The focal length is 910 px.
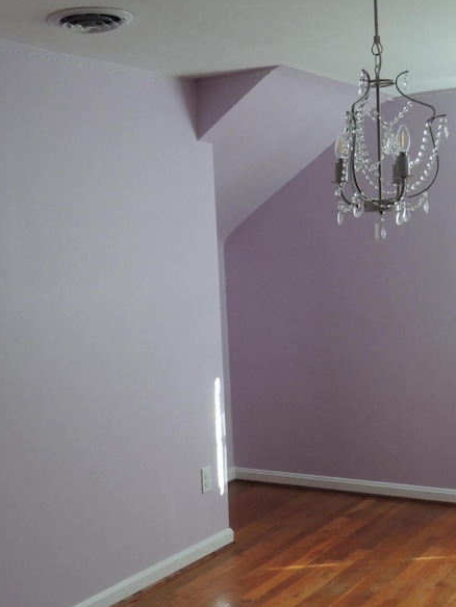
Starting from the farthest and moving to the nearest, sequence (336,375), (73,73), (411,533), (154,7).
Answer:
(336,375) > (411,533) > (73,73) > (154,7)

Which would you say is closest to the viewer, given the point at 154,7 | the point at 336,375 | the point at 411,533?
the point at 154,7

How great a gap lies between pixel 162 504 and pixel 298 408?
64.1 inches

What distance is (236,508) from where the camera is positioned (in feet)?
16.6

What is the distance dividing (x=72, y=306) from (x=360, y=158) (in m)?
1.37

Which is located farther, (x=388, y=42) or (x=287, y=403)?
(x=287, y=403)

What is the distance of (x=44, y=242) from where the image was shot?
3.44m

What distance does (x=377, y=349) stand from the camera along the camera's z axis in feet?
17.1

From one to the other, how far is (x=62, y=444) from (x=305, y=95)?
6.91ft

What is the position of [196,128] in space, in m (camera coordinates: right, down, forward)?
(-0.15, -0.82, 4.25)

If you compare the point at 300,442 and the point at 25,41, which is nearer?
the point at 25,41

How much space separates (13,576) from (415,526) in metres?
2.23

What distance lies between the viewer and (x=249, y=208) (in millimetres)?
5433

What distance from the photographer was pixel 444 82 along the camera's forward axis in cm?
463

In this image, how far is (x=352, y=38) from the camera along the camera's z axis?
352cm

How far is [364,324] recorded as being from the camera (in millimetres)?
5235

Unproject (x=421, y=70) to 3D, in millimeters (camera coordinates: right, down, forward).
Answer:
(891, -1078, 4251)

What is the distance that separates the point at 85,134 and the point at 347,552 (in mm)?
2274

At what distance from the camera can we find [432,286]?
197 inches

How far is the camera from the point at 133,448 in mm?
3867

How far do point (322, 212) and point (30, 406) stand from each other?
250 cm

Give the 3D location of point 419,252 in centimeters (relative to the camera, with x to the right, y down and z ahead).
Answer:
(105, -28, 504)
